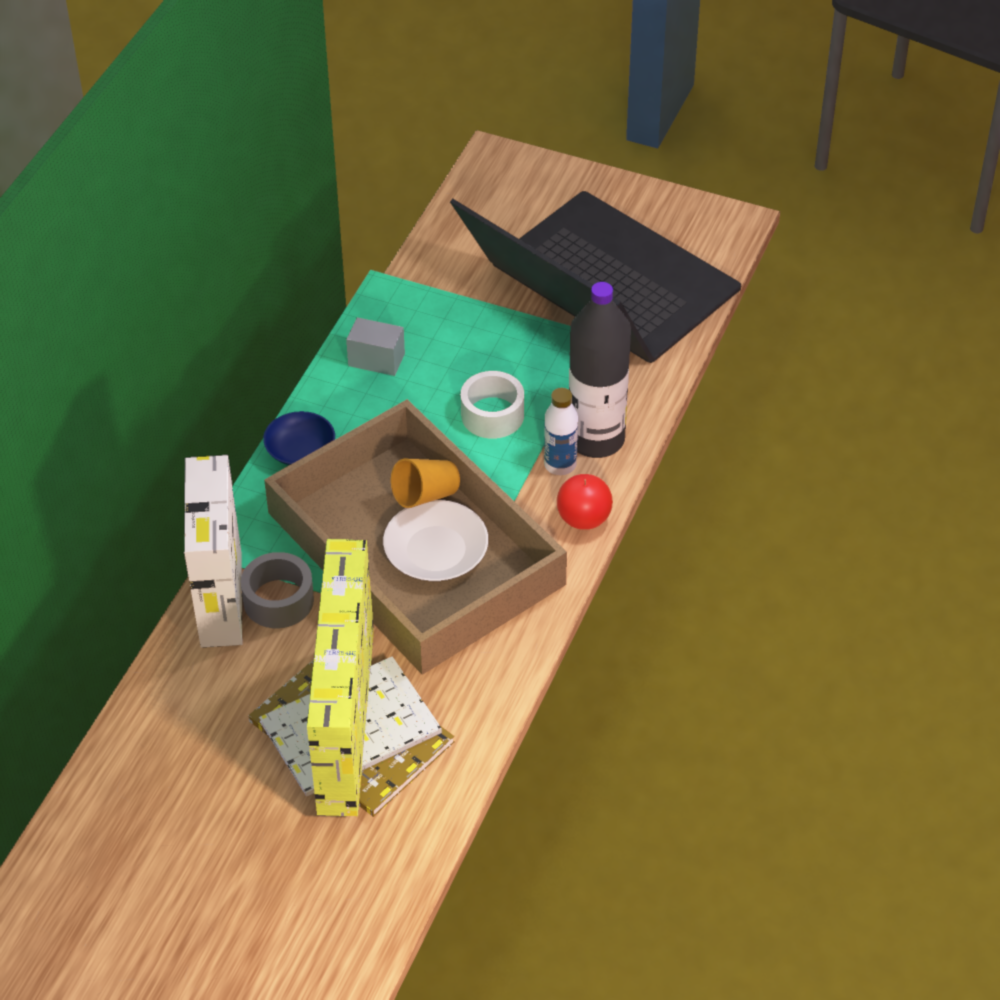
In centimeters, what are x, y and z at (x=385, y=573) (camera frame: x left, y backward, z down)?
(16.6, -334.9, 10.6)

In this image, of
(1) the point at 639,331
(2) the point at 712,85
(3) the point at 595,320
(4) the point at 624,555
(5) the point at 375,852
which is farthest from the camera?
(2) the point at 712,85

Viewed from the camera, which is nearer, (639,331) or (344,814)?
(344,814)

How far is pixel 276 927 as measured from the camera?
297.3 cm

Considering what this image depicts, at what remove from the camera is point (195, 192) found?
3.68 meters

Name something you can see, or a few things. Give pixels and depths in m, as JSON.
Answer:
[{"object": "laptop", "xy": [613, 256], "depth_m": 3.773}, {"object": "block", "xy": [375, 346], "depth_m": 3.573}]

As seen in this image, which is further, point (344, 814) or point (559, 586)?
point (559, 586)

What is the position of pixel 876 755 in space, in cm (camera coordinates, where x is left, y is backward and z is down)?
(-67.0, -411.4, 45.5)

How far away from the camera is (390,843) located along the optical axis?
305.4cm

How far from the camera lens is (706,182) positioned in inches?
201.42

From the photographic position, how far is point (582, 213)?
12.602 feet

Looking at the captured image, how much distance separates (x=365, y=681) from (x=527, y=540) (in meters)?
0.36

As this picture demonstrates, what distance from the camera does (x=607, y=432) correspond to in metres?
3.46

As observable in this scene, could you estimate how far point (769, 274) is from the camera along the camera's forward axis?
4.92 m

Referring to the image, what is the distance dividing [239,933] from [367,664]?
1.351ft

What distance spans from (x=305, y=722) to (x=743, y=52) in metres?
2.76

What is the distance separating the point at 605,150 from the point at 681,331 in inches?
63.59

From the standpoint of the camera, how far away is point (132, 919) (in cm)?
298.1
